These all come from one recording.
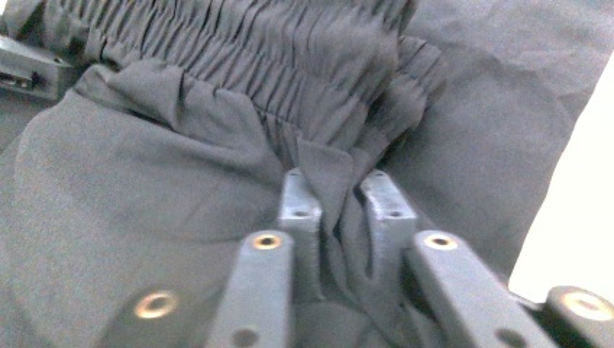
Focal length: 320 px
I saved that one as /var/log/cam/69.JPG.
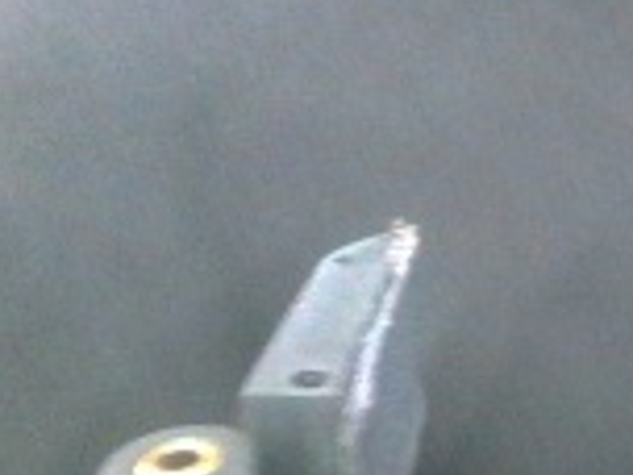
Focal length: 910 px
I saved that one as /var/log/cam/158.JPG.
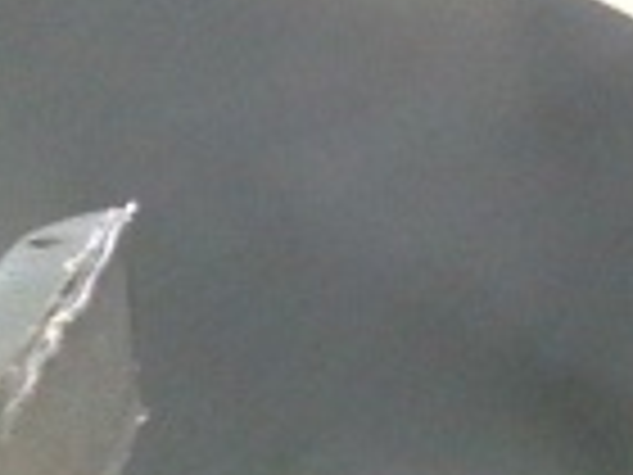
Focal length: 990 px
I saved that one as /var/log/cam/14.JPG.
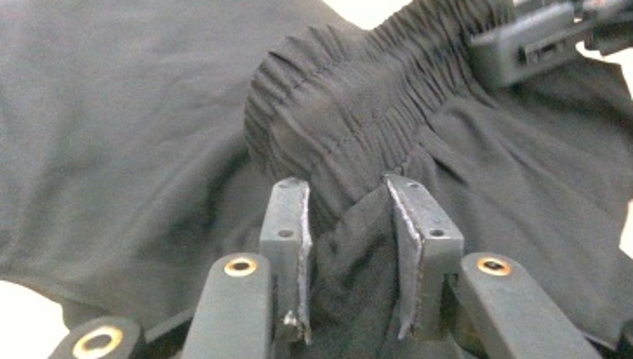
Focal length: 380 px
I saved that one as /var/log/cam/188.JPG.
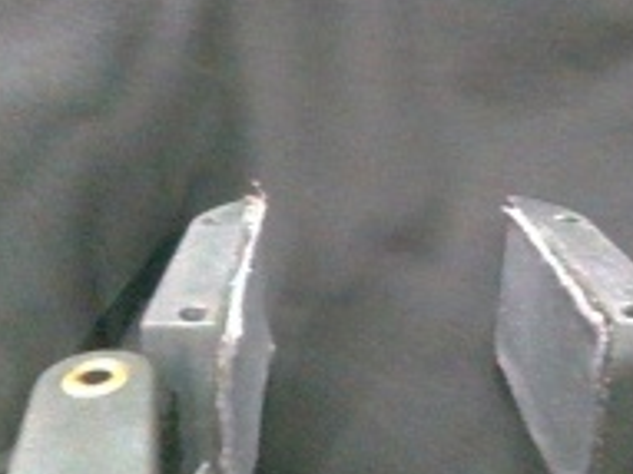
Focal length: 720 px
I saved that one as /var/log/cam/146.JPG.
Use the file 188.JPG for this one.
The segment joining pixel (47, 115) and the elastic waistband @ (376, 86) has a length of 7.0 inches.
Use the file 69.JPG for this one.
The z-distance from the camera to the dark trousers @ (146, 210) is 4.2 inches.
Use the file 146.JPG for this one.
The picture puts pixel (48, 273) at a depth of 5.5 inches.
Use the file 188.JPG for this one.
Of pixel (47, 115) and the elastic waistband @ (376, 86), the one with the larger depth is pixel (47, 115).
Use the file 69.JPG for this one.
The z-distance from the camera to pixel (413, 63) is 4.2 inches.
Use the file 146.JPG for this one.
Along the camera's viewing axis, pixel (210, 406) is 2.9 inches out.
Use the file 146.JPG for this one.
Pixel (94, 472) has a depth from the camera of 2.3 inches.
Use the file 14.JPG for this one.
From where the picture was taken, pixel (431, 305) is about 6.9 inches away.
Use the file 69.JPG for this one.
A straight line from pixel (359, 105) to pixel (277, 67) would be 1.3 inches long.
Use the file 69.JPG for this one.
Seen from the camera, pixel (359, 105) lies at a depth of 3.7 inches.
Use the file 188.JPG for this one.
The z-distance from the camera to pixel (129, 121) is 8.0 inches.
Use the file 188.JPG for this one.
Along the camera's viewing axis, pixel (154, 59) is 8.9 inches out.
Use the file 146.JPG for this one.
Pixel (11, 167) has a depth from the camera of 5.7 inches.
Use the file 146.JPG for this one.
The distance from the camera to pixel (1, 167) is 5.7 inches.
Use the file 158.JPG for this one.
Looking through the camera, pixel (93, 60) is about 8.9 inches away.
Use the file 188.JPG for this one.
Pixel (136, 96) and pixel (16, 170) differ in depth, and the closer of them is pixel (16, 170).
